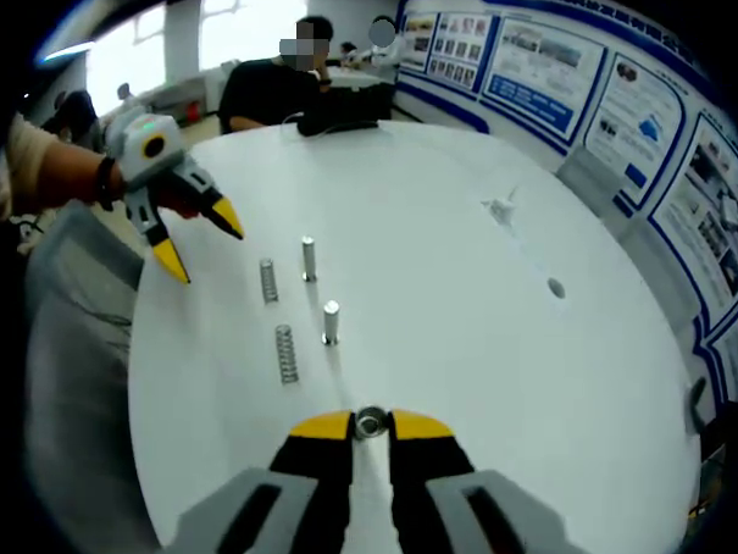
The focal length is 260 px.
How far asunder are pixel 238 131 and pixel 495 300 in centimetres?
114.1

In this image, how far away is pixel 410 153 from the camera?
0.556 meters

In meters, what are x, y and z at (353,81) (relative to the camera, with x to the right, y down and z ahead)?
(-0.133, -1.588, 1.636)

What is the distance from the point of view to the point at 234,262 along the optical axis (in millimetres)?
285

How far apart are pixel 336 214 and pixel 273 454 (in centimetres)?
31.1

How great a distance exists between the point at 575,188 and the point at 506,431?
1.820m

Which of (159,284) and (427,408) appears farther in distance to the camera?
(159,284)

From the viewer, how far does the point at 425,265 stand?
0.321 metres

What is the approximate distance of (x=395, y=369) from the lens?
230mm

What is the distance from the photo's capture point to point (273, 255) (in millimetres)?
301

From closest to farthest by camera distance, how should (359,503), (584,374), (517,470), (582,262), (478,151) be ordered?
(359,503) < (517,470) < (584,374) < (582,262) < (478,151)

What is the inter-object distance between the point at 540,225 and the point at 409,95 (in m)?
3.791

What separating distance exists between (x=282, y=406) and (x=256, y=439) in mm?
39

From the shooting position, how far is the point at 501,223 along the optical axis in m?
0.420

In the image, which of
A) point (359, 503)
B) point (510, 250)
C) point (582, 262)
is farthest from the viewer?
point (582, 262)

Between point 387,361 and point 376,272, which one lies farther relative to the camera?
point 376,272

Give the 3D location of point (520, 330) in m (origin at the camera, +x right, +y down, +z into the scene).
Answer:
(0.189, 0.064, 0.276)

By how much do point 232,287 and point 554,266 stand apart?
1.635ft

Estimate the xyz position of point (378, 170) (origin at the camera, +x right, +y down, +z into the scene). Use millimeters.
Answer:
(18, -209, 472)

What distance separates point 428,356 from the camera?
0.794 ft

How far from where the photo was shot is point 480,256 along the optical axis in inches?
13.75

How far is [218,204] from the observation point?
0.720 feet
